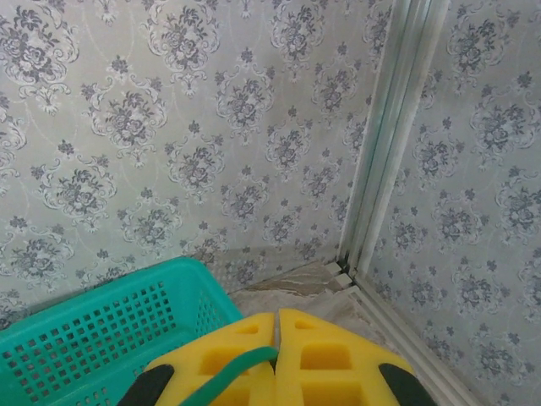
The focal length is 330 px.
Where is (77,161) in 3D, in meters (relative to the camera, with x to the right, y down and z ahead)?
(-0.177, -0.038, 0.298)

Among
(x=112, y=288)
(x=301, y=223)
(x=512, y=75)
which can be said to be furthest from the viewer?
(x=301, y=223)

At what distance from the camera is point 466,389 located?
43.5 cm

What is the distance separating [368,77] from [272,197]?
0.630ft

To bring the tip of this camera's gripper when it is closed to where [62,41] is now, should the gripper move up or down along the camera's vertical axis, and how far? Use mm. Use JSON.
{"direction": "up", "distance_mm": 158}

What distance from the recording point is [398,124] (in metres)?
0.431

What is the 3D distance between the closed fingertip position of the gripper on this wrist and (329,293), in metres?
0.440

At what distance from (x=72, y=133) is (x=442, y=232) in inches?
16.96

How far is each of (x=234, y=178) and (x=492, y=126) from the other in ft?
0.927

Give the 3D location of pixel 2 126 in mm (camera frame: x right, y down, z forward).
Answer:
(-211, -61, 257)

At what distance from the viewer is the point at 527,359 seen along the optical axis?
36.8 centimetres

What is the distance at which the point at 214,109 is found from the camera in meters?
0.333

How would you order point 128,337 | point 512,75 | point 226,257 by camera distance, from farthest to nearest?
1. point 226,257
2. point 128,337
3. point 512,75

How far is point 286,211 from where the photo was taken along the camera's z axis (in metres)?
0.466

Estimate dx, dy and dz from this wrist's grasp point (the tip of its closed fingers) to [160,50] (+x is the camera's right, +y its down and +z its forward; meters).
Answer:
(-0.096, -0.166, 0.187)

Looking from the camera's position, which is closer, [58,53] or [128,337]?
[58,53]

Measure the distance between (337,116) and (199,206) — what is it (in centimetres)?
20.4

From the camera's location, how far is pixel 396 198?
483mm

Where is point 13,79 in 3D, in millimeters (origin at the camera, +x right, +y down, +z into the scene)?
(-193, -93, 245)

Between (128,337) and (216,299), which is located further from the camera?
(128,337)

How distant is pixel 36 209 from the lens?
30.3cm

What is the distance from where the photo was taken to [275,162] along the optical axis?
1.339ft

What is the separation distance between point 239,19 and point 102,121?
0.501ft

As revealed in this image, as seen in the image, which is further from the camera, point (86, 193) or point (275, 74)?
point (275, 74)

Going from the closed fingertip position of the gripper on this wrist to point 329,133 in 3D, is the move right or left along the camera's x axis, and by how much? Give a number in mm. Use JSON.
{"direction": "right", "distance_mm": 73}

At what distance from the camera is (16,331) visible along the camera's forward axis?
0.325 meters

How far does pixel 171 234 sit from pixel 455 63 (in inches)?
14.68
